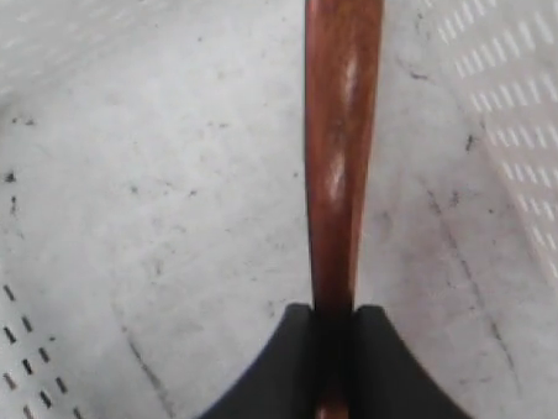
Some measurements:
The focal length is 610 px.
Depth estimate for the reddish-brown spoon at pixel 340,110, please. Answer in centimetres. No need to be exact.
10
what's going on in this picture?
a dark gripper is at one end of a shiny reddish-brown stick or handle, over a scuffed white surface with perforated white sides around it.
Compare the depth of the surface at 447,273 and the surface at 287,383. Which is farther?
surface at 447,273
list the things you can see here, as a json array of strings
["shiny reddish-brown stick or handle", "scuffed white surface", "white sides with rows of holes", "dark gripper fingers"]
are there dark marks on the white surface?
yes, plenty of them
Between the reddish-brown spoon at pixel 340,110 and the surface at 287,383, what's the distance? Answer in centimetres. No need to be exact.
4
